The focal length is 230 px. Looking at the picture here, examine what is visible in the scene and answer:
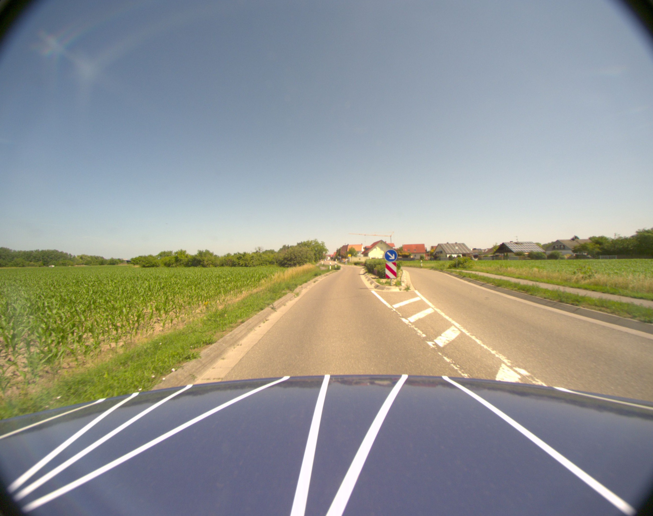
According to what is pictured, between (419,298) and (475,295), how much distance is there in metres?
2.71

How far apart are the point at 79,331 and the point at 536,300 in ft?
43.7

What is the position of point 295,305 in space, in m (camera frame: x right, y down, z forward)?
(-1.22, 1.69, 8.63)

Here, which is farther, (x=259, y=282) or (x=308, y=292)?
(x=259, y=282)

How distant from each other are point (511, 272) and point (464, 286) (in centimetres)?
1126

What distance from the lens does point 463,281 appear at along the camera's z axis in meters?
15.3

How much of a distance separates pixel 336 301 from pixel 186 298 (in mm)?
7710

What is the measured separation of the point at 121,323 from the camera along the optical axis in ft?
22.5

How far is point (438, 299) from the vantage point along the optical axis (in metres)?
8.77

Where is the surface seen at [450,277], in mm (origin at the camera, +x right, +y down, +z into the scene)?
(9523, 1332, 17851)

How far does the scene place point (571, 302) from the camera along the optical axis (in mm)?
6900

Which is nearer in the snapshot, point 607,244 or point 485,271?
point 485,271

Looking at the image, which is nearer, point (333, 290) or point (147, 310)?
point (147, 310)

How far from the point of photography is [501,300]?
8.67 metres

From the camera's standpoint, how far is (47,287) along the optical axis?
61.1ft

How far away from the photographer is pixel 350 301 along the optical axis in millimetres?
8846

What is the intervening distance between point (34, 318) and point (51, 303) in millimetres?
4052

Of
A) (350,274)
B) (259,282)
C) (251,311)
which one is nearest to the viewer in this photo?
(251,311)

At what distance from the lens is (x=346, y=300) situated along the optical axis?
8.99 metres

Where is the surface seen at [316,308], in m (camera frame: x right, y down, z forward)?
(-0.41, 1.64, 7.91)

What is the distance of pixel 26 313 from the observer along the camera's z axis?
28.2 ft

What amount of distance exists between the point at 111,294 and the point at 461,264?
35815 millimetres

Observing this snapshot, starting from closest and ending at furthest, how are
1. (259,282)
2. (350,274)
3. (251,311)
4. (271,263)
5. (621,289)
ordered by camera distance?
(251,311) → (621,289) → (259,282) → (350,274) → (271,263)
